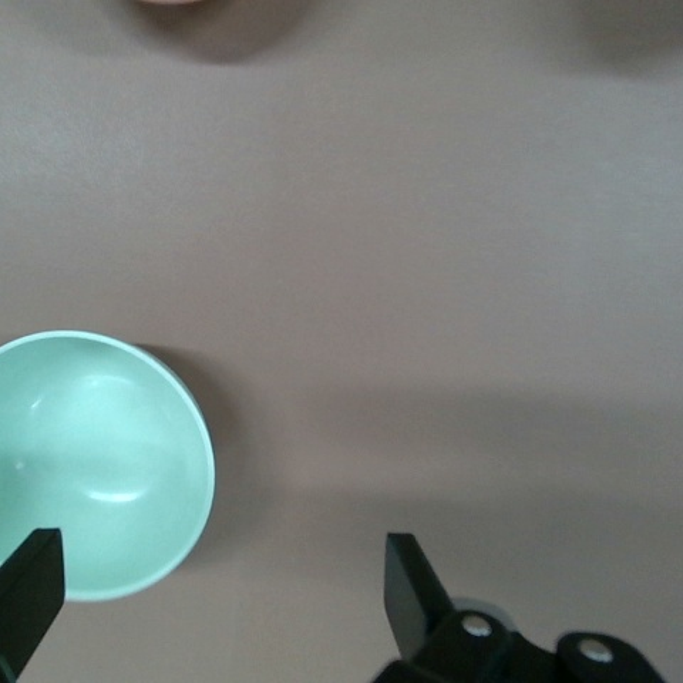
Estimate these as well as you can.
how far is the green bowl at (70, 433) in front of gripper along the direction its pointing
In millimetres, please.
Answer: Only counting the approach direction, the green bowl at (70, 433) is forward of the fingertip plane by 148 millimetres.
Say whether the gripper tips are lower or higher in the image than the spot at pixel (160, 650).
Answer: The gripper tips are higher in the image.
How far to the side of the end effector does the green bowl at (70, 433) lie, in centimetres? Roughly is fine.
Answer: Measured sideways from the fingers, the position of the green bowl at (70, 433) is 10 centimetres left.
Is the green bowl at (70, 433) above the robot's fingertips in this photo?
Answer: Yes.
